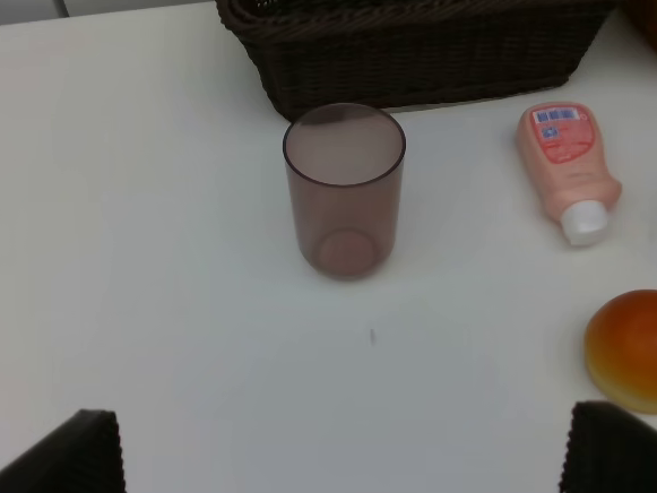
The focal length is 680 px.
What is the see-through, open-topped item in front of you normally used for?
Holding drinks

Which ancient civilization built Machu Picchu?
The Inca

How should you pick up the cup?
Grip it gently by its sides and keep it upright so that it isn't squeezed or tipped over.

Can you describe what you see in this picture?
A translucent brownish-pink cup stands on a white surface, with a dark woven basket behind it and a pink bottle with a white cap and a round, bun-like item to the right.

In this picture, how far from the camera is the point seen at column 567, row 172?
44.4 centimeters from the camera.

